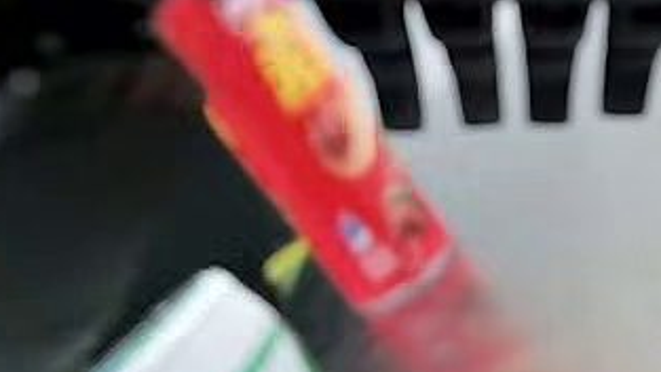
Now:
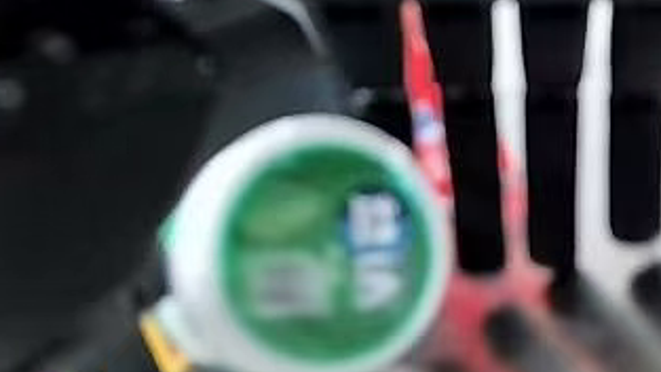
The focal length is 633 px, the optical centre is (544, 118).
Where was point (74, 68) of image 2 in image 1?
on the gripper
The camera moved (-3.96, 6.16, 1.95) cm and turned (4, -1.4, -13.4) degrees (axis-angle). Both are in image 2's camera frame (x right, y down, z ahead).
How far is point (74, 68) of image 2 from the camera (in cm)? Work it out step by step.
In image 1: it moves with the camera, so can't triangulate
Depth: about 6.4 cm
